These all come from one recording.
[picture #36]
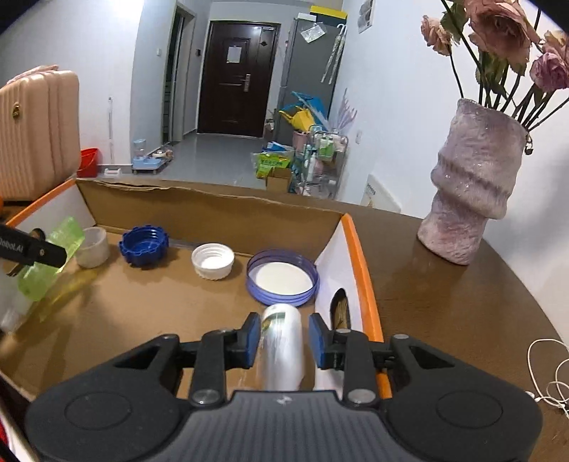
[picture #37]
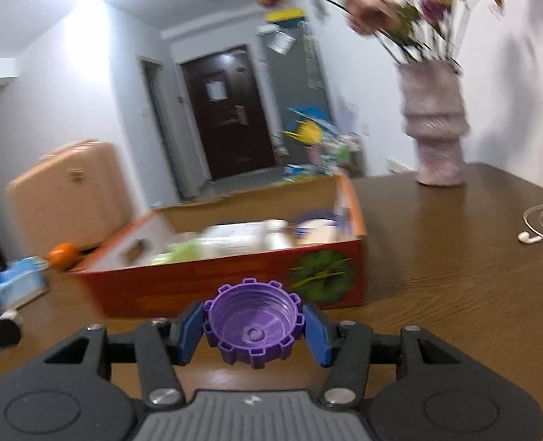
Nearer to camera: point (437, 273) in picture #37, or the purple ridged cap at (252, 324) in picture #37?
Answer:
Going with the purple ridged cap at (252, 324) in picture #37.
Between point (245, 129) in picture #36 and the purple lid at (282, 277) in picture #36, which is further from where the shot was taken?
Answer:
Point (245, 129) in picture #36 is more distant.
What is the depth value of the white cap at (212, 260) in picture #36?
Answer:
Roughly 0.25 metres.
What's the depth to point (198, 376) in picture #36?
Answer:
Roughly 0.07 metres.
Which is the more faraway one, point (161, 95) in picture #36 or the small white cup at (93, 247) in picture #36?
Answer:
Point (161, 95) in picture #36, it's more distant.
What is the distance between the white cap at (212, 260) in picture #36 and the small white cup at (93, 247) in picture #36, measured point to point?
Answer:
I get 0.13 metres.
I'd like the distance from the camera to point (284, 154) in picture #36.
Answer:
Close to 2.50 metres.
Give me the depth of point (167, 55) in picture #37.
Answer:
I'd say 4.07 metres.
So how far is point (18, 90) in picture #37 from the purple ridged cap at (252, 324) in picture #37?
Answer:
About 4.01 metres.
